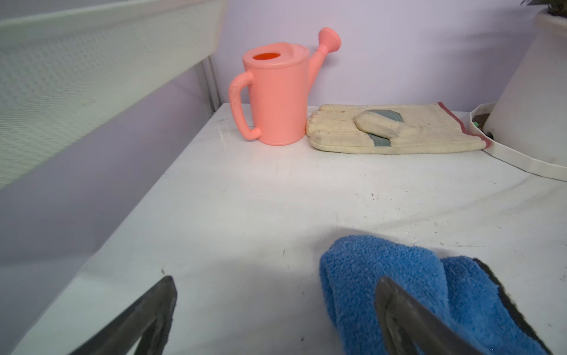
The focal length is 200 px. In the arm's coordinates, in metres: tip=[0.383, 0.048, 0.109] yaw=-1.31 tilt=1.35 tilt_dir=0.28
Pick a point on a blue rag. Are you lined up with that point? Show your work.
Blue rag: pixel (475, 311)
Where the gripper would land, going straight down: (286, 342)
Error right in the image ≈ 0.131 m
Error up in the image ≈ 0.009 m
Image right, in the arm's axes = (cos(yaw), sin(yaw)) = (cos(-1.31), sin(-1.31)) = (0.258, -0.966)
Image up, in the arm's axes = (-sin(yaw), cos(yaw)) = (0.966, 0.258)
Move = error right × image right + error up × image up = 0.131 × (0.258, -0.966) + 0.009 × (0.966, 0.258) = (0.042, -0.124) m
Target = tip + move = (0.383, 0.048) + (0.042, -0.124) = (0.425, -0.076) m
Length of the move = √(0.042² + (-0.124)²) = 0.131 m
Lined up (within 0.02 m)? 0.131 ≥ 0.02, so no
